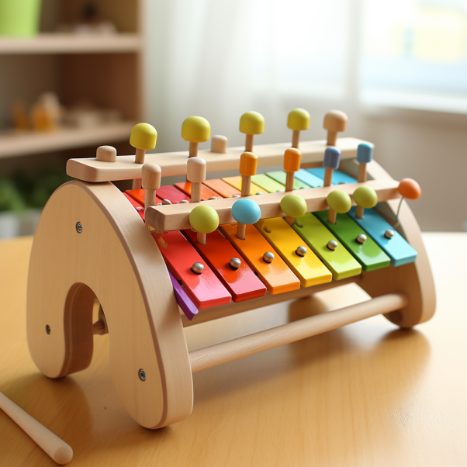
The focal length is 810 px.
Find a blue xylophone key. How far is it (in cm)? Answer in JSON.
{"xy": [384, 243], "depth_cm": 64.7}
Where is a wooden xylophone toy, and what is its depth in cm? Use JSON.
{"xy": [216, 254], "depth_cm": 57.2}
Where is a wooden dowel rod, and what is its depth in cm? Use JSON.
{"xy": [293, 332], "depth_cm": 60.7}
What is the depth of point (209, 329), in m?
0.708
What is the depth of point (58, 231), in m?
0.585
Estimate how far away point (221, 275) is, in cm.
55.5
